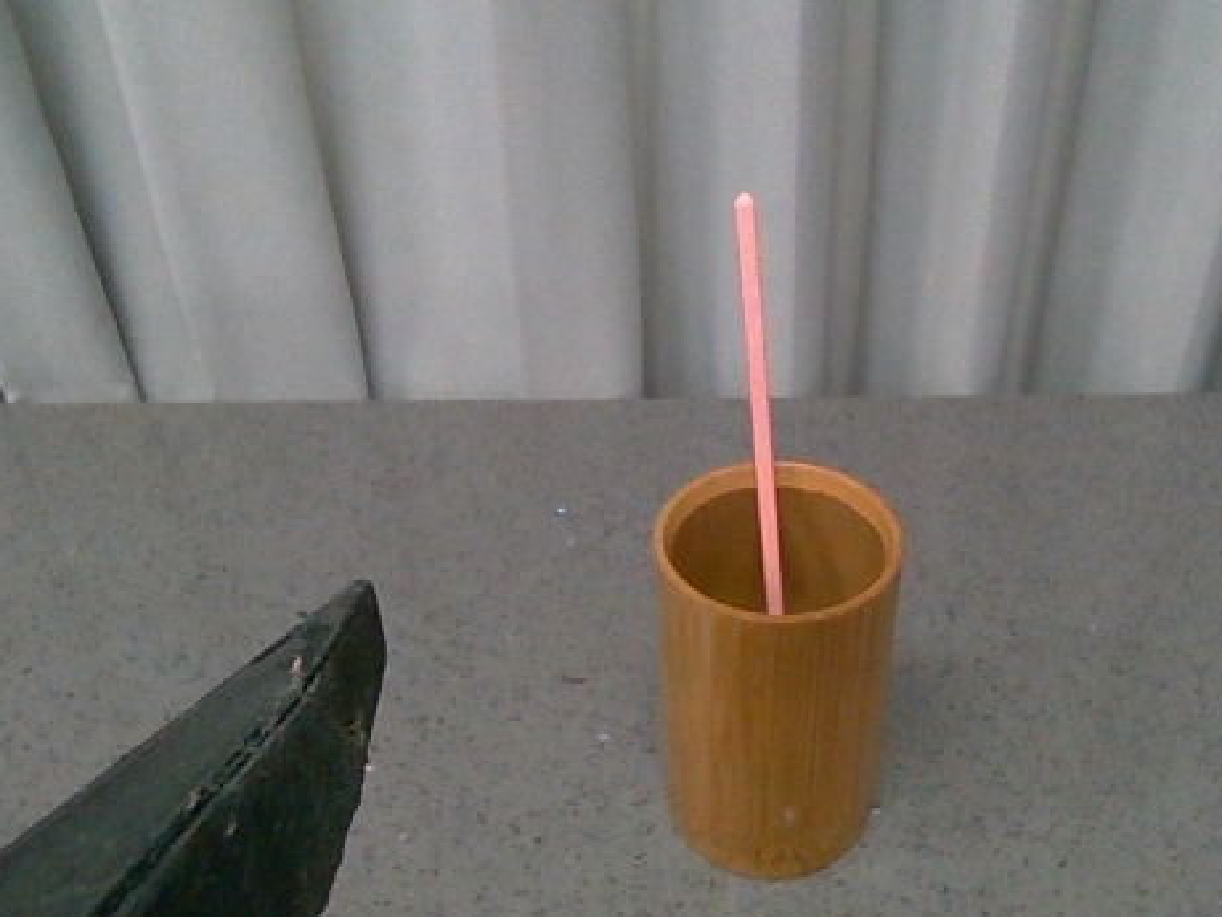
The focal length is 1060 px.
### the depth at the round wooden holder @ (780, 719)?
Somewhere near 34.1 centimeters.

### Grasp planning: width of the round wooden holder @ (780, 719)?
Maybe 7.4 centimeters.

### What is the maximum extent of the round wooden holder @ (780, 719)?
Roughly 15.0 centimeters at its longest.

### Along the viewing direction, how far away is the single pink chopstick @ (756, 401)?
37.7 centimeters from the camera.

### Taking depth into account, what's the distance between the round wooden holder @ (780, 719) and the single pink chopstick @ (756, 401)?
Close to 10.8 centimeters.

